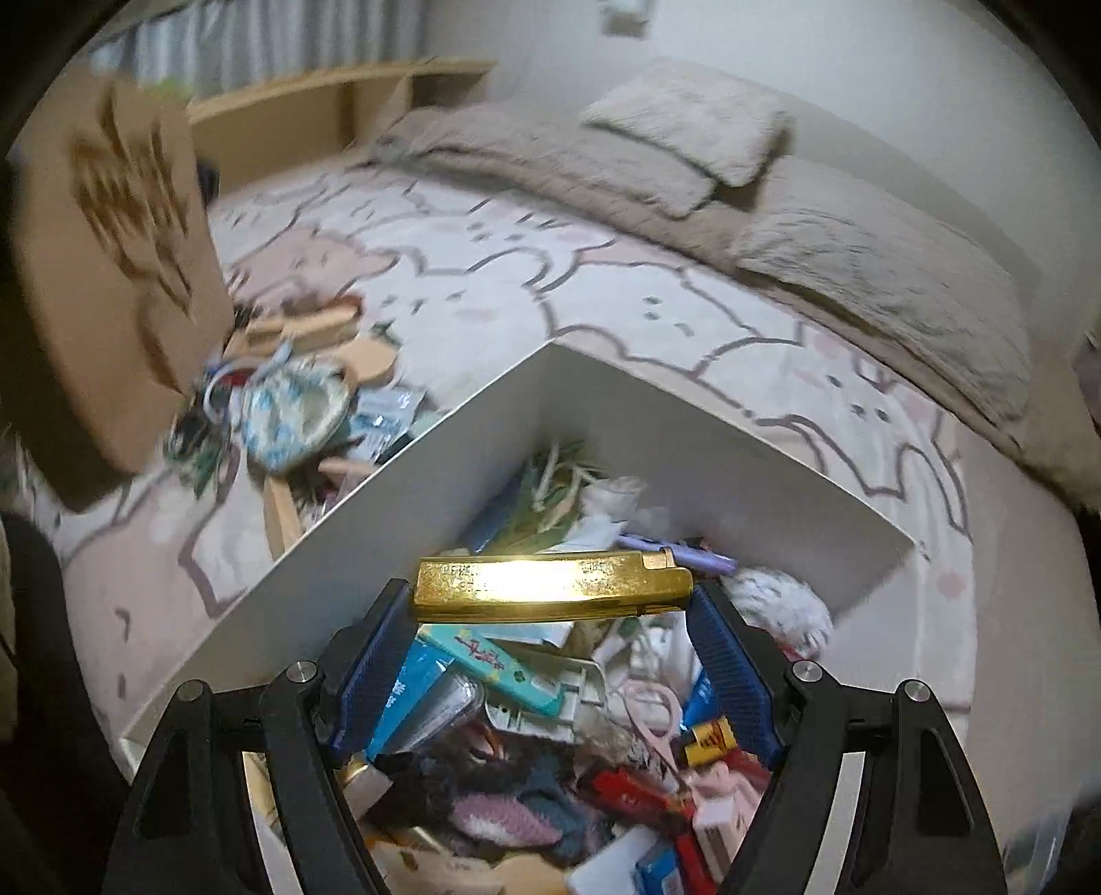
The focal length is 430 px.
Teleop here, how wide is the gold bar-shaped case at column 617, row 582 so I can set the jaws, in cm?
1.9 cm
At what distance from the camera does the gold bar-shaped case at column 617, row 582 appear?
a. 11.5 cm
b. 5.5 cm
a. 11.5 cm
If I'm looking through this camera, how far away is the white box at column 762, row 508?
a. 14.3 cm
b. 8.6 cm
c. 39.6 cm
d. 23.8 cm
d. 23.8 cm
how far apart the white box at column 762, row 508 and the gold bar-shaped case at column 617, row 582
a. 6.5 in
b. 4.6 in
a. 6.5 in
